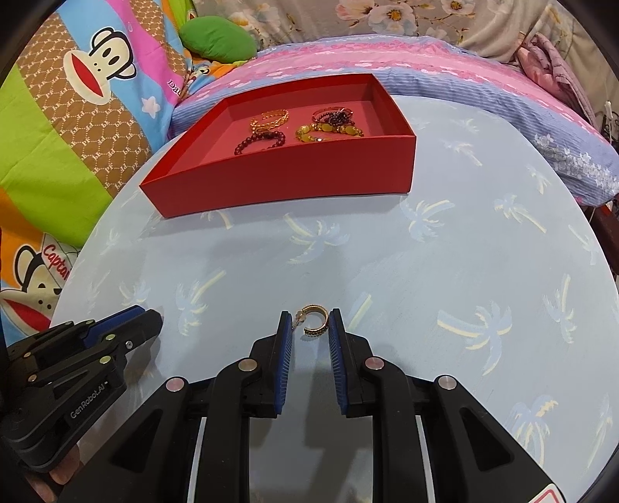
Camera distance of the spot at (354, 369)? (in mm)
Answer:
72 millimetres
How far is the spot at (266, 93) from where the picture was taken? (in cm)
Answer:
30.5 centimetres
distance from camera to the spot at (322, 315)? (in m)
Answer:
0.133 metres
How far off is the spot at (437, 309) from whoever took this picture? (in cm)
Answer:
12.0 centimetres
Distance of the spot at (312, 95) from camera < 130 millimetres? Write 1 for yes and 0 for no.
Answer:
0
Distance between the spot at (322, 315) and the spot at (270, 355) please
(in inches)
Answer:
2.1 inches
